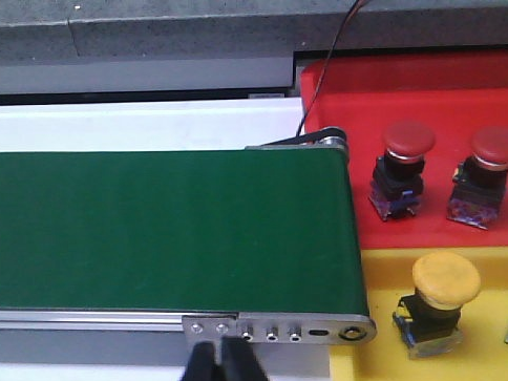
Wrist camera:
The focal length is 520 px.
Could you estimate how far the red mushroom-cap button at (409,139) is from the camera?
I'd say 38.1 cm.
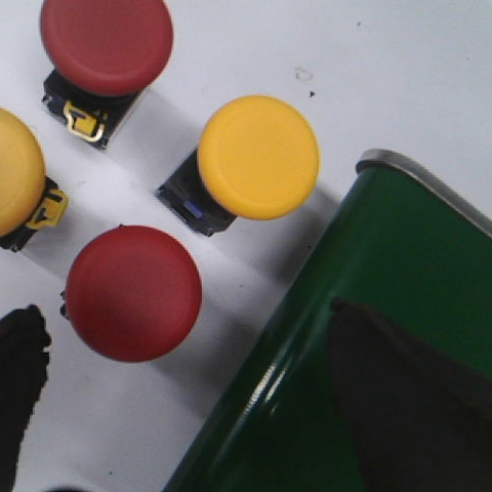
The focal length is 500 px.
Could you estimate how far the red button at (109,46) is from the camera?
I'd say 14.4 cm.
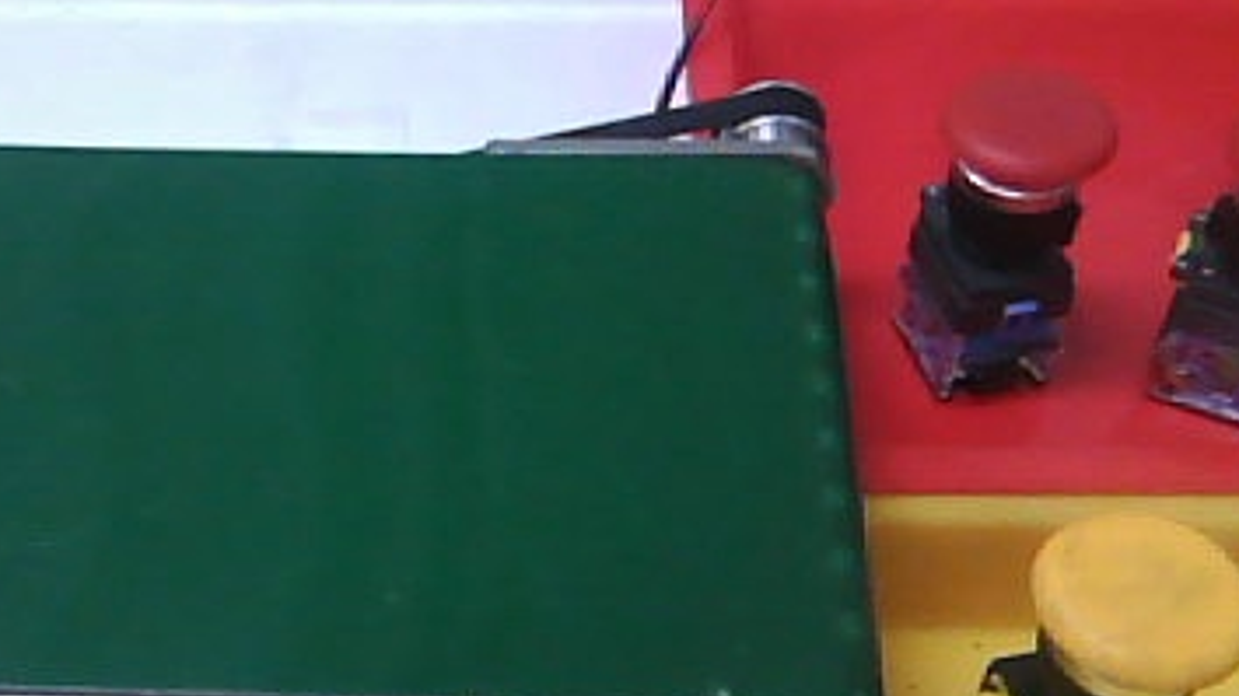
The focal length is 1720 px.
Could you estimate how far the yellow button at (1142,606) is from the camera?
I'd say 30.6 cm.
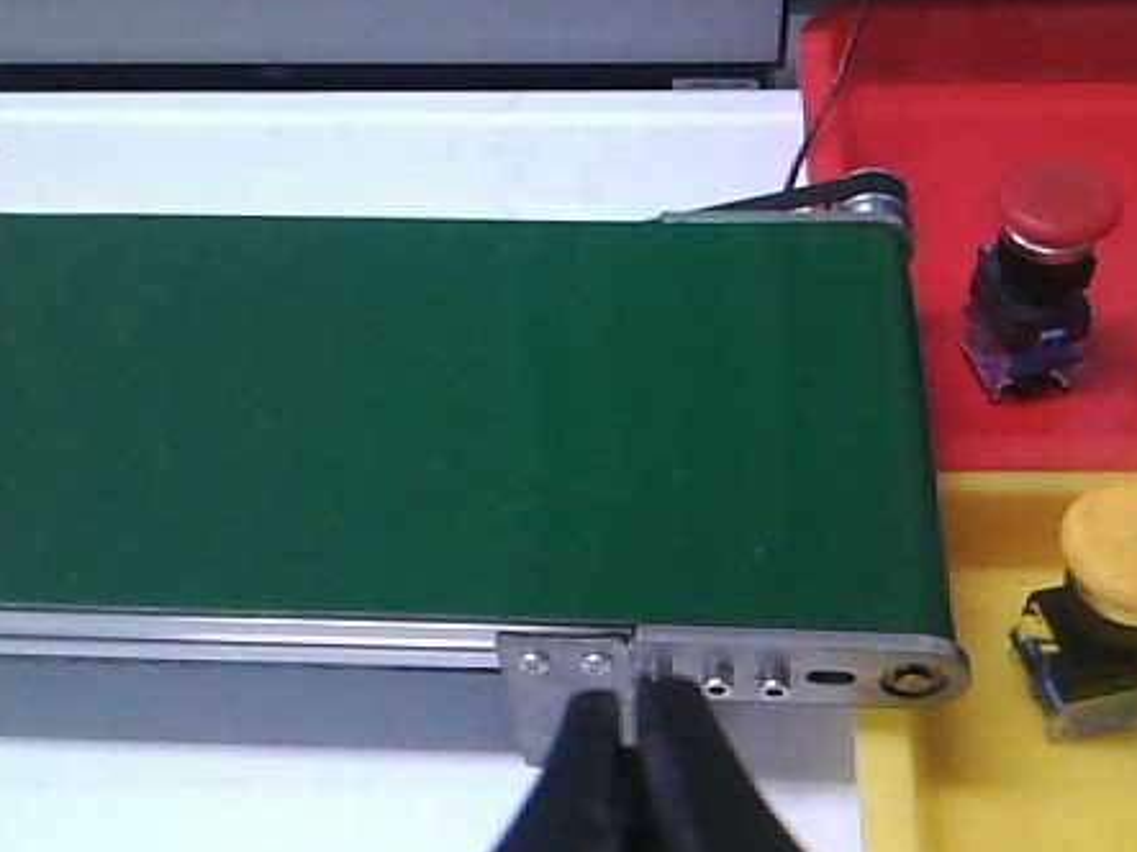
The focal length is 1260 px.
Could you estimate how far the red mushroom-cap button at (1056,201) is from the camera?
I'd say 38.3 cm.
